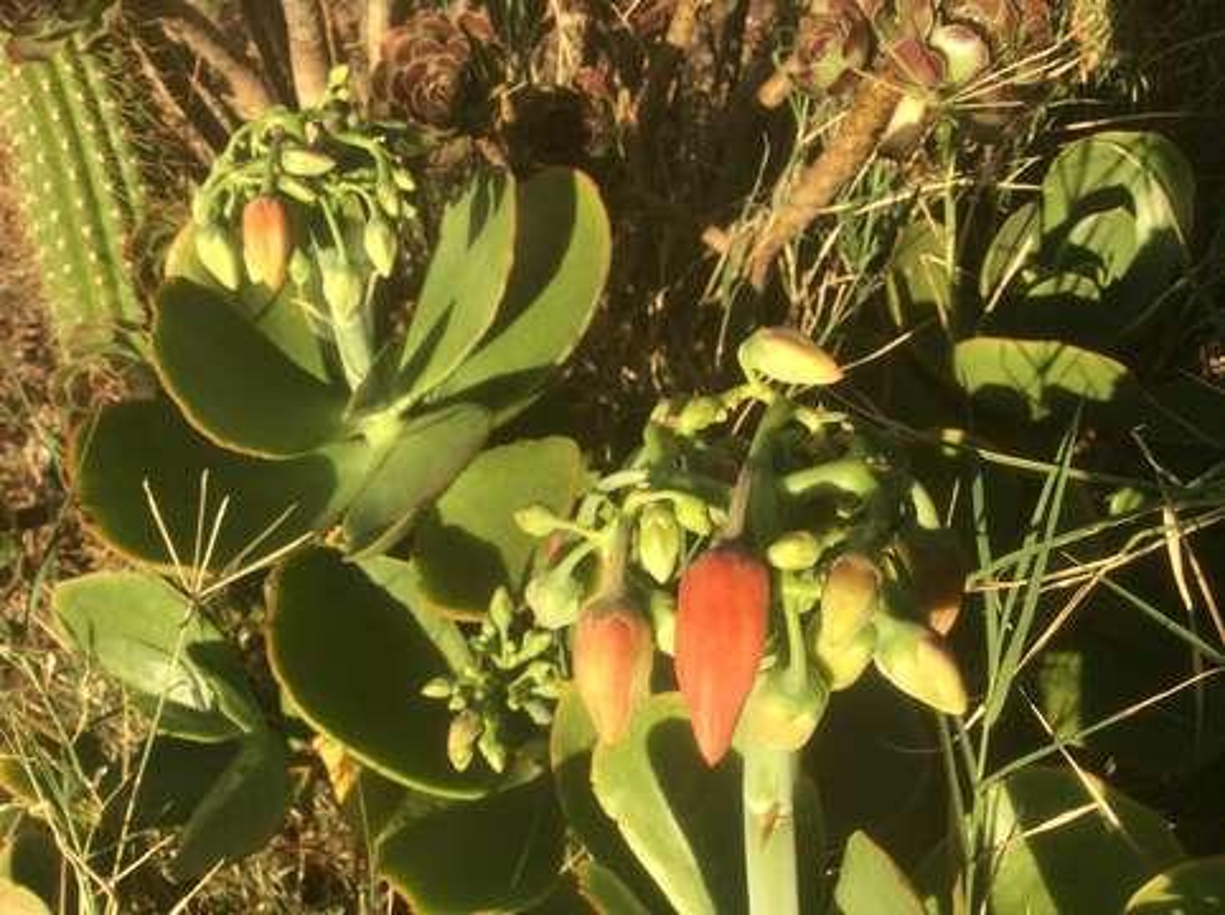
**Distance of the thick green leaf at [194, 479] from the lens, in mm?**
Close to 1027 millimetres.

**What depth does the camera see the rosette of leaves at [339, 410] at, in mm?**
Close to 1053 millimetres.

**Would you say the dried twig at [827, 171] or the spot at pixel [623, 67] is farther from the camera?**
the spot at pixel [623, 67]

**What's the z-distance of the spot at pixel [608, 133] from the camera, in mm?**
About 1149 millimetres from the camera.

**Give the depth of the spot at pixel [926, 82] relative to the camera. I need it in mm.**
Estimated at 933 millimetres.

